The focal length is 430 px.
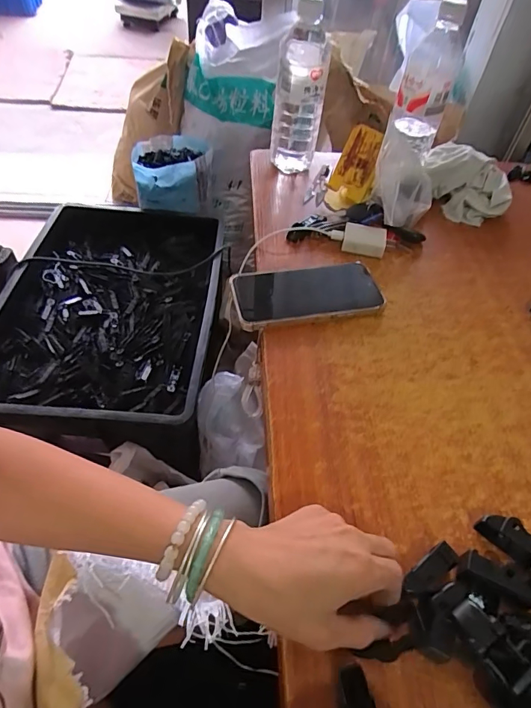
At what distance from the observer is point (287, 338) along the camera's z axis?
45.9 centimetres

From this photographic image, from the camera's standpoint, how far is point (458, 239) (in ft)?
1.967

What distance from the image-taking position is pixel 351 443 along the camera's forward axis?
38.7cm

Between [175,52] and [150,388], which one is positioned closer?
[150,388]

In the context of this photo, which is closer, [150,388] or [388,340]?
[388,340]

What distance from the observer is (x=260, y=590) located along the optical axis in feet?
0.803

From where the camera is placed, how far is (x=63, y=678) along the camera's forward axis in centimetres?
28.3

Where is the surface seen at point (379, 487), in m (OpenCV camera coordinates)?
(0.095, 0.111, 0.361)

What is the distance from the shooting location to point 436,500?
1.175 feet

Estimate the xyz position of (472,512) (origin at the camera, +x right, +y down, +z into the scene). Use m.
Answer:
(0.169, 0.129, 0.353)

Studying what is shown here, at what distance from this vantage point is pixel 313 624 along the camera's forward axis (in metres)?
0.250

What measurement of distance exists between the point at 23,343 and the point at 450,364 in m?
0.772

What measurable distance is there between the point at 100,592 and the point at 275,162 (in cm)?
62.5

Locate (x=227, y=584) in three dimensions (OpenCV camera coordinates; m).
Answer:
(-0.022, 0.132, 0.249)

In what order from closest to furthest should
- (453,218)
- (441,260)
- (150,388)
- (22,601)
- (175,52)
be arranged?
(22,601)
(441,260)
(453,218)
(150,388)
(175,52)

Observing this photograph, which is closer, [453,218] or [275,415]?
[275,415]

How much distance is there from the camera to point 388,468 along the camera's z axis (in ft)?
1.225

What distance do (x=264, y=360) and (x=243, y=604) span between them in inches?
9.11

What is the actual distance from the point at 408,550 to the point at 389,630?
6.8 centimetres

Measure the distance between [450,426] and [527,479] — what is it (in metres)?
0.074

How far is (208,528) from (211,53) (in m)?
1.293

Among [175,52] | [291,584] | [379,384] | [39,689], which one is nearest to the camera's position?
[291,584]

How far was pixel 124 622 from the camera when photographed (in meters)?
0.398
